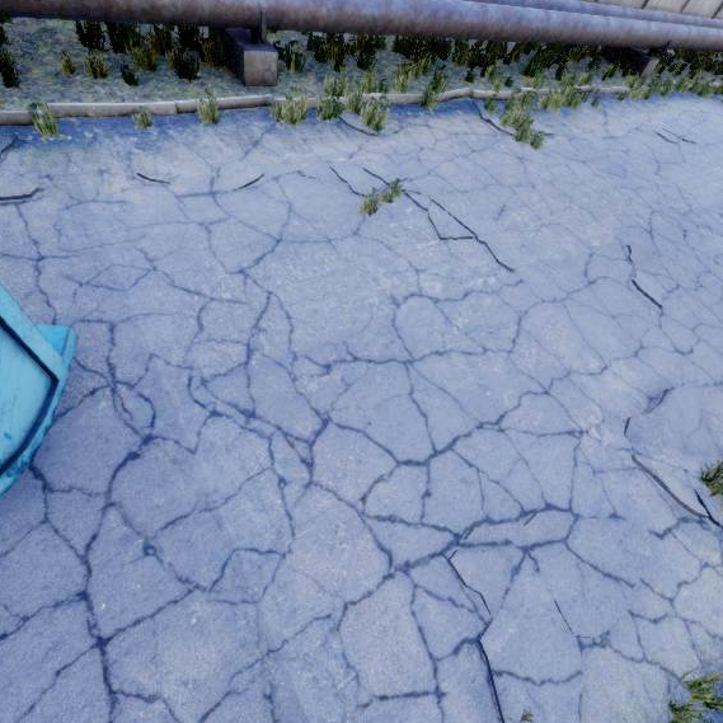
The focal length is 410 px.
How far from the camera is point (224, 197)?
515 cm

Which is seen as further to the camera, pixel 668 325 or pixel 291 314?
pixel 668 325

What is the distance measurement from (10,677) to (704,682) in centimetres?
449

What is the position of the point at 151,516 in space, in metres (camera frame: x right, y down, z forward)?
(-1.49, 1.11, 2.96)

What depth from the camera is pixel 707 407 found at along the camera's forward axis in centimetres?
469

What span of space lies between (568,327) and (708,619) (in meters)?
3.15

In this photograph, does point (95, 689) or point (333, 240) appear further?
point (333, 240)

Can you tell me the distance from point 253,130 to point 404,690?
6.89 meters

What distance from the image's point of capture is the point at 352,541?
310 centimetres

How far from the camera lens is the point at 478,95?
8.60m

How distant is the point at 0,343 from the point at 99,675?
210 cm

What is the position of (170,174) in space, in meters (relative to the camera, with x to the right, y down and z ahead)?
(-2.33, -2.30, 5.14)

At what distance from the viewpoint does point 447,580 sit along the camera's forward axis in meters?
3.07

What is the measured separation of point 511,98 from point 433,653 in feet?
31.6

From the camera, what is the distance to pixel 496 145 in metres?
7.58

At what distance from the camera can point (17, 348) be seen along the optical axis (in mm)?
2831

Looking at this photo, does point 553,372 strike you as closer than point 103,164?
Yes

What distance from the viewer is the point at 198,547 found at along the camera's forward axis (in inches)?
114

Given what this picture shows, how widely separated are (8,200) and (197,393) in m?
3.10

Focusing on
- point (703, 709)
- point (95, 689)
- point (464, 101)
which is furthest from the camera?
point (464, 101)

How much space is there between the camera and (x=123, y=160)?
5.17 meters

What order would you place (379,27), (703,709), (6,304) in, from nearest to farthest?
(6,304) < (703,709) < (379,27)

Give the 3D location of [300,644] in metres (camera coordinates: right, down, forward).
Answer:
(-0.40, 1.87, 2.68)
